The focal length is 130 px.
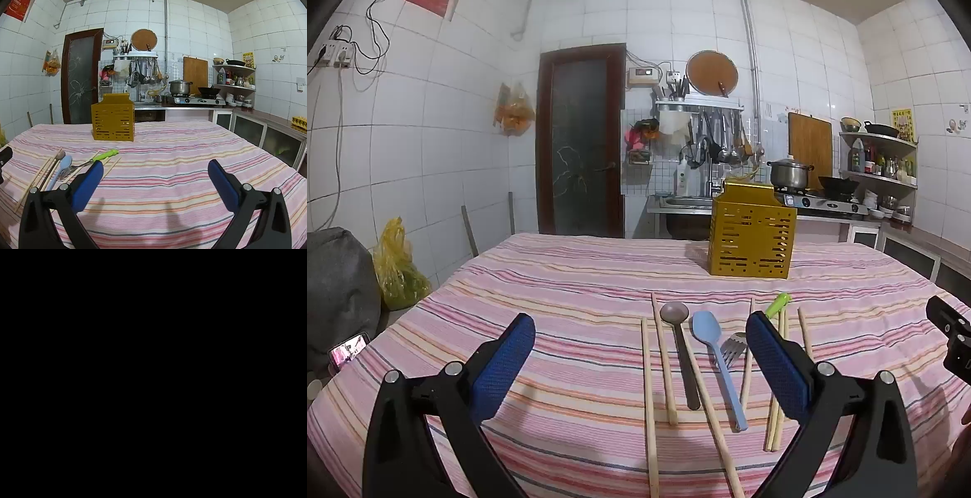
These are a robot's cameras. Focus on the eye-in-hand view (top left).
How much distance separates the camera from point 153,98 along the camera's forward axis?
1.698 meters

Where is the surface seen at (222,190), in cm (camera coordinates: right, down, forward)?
(4.9, 4.8, 7.1)

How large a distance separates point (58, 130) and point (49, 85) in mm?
1621

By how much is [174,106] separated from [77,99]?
1.378 meters

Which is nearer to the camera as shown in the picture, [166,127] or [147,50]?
[166,127]

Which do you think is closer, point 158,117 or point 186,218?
point 186,218

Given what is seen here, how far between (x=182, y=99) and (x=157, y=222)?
1.274 meters

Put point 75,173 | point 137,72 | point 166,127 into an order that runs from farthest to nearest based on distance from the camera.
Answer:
point 137,72, point 166,127, point 75,173

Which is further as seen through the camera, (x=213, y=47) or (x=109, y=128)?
(x=213, y=47)

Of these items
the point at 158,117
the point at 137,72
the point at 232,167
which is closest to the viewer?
the point at 232,167

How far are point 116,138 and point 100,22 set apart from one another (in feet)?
6.269

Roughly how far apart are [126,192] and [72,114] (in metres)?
1.872

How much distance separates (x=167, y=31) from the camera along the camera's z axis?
1504 millimetres

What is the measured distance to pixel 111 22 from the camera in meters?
1.329

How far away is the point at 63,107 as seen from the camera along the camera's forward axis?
1.563m

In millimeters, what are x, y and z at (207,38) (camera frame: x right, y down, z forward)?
(903, -1451, 1625)

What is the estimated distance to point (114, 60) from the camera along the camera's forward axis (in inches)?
54.59

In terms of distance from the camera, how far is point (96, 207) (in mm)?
156

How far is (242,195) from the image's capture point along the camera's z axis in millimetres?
54

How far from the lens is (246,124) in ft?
3.888

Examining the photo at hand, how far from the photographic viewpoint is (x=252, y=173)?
0.708 feet

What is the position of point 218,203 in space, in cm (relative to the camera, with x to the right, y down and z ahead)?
(10.9, 13.4, 16.4)

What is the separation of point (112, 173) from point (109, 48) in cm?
174.2
